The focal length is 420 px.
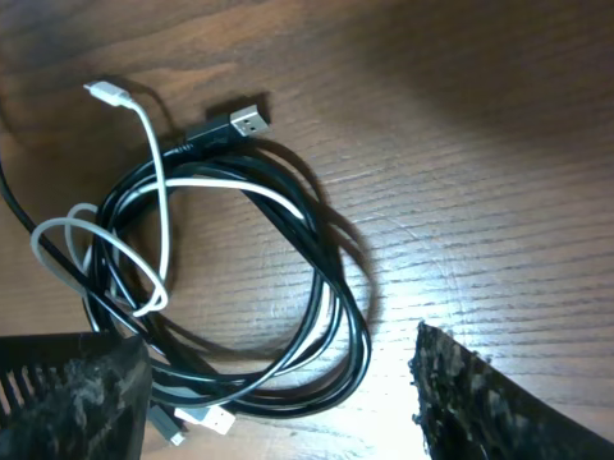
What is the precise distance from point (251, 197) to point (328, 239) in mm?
38

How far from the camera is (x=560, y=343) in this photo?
162mm

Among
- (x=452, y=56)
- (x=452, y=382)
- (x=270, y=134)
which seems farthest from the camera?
(x=270, y=134)

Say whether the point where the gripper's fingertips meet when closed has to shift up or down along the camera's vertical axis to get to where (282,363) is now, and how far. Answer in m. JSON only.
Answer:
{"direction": "down", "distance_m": 0.027}

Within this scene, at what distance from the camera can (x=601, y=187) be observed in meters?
0.15

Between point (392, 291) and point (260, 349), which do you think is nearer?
point (392, 291)

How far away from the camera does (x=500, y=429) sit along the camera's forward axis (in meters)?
0.07

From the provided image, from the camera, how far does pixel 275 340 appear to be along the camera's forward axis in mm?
200

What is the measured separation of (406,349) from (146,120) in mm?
153

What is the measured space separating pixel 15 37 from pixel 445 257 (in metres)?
0.24

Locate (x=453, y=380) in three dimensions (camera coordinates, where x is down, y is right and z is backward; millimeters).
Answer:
(30, 29, -85)

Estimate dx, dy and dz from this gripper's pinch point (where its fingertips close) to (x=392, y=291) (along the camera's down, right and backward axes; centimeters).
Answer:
(-0.9, 4.3, -8.2)

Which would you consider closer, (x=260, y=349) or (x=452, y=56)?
(x=452, y=56)

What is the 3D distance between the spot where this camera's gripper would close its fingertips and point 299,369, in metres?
0.11

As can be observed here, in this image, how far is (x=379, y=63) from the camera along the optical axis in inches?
6.18

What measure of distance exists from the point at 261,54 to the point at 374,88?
0.05 meters

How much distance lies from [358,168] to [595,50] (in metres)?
0.08

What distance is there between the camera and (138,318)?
0.22 m

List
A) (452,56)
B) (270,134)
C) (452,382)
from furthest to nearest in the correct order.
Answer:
(270,134) > (452,56) > (452,382)

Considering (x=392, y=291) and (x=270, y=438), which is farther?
(x=270, y=438)

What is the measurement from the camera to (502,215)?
0.517ft

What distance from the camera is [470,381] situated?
8.2 centimetres

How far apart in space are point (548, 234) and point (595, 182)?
0.02 metres

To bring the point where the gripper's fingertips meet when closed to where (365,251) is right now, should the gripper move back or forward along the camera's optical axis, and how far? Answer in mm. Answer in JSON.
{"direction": "forward", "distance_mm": 81}

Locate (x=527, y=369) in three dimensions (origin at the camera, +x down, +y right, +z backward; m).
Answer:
(0.054, 0.085, -0.168)

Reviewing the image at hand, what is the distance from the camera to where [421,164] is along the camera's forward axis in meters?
0.16

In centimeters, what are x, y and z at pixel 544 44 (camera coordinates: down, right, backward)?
(-6.1, 7.7, -14.2)
